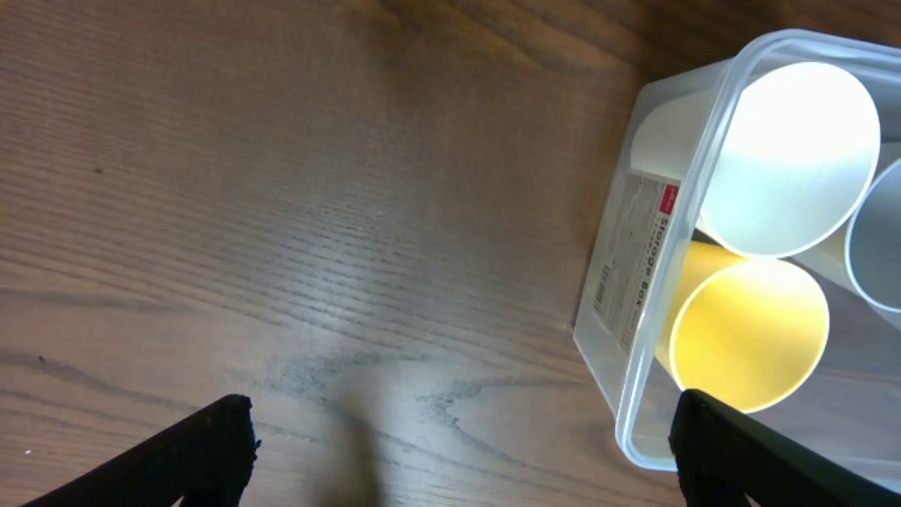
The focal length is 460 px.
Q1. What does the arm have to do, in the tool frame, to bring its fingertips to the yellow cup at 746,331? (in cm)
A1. Move the gripper 15.1 centimetres right, 6.6 centimetres down and 12.2 centimetres forward.

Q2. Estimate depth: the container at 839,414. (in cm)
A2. I'd say 33.5 centimetres.

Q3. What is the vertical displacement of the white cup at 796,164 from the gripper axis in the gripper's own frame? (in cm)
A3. You need 2.3 centimetres up.

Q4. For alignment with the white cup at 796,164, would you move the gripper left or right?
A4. Right, that's it.

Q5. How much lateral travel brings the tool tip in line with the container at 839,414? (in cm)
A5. Should be 28.6 centimetres right.

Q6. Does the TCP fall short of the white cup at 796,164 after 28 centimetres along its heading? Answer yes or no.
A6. No.

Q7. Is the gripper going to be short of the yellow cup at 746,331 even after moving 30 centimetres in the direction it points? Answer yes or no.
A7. No.

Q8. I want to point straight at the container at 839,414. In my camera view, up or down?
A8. Down, in the camera frame.

